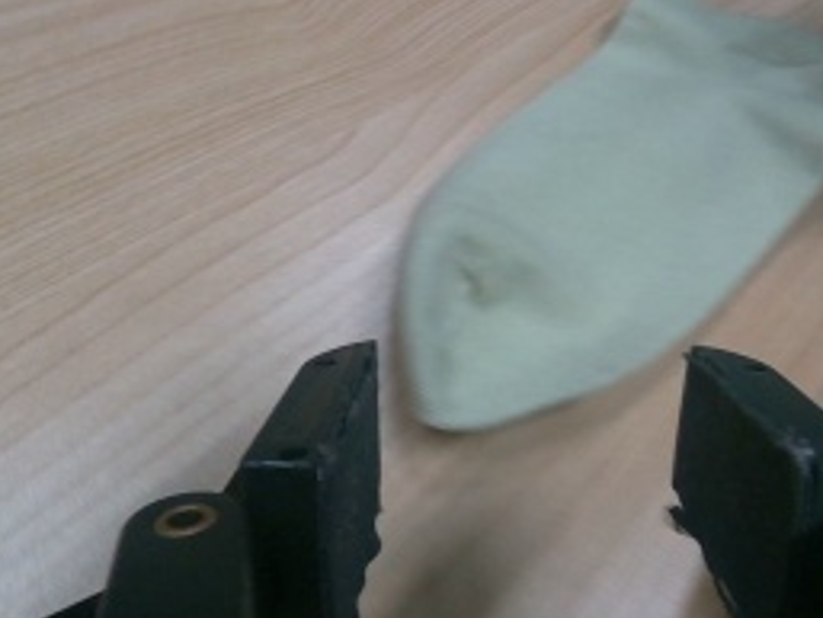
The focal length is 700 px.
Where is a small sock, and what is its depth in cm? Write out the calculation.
Position in the image: (610, 209)
Opposite edges: (523, 110), (696, 321)
Apparent span = sqrt((696 - 523)^2 + (321 - 110)^2) = 273 px
True span ≈ 7.6 cm
Distance = focal length * true span / apparent span = 700 * 7.6 / 273 = 19.5 cm
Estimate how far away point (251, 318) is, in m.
0.149
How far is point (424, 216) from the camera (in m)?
0.169
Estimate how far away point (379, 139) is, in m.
0.180
